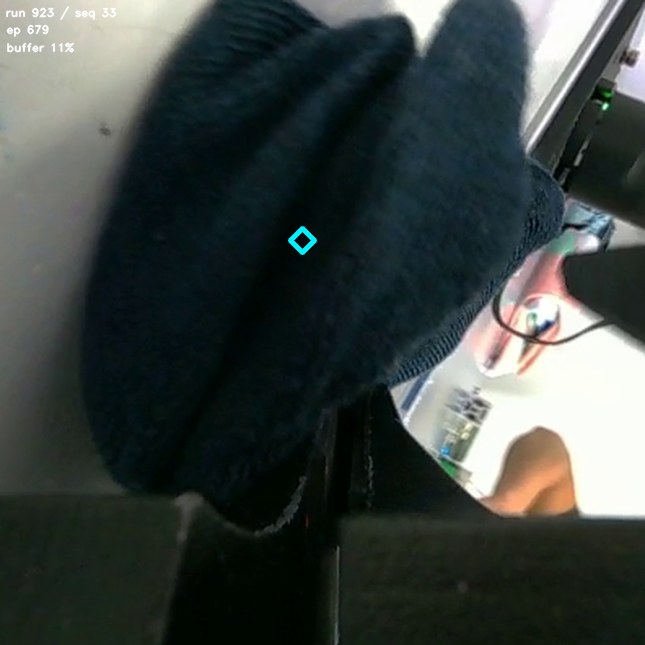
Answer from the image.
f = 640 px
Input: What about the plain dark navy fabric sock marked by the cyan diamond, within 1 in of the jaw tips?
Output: no
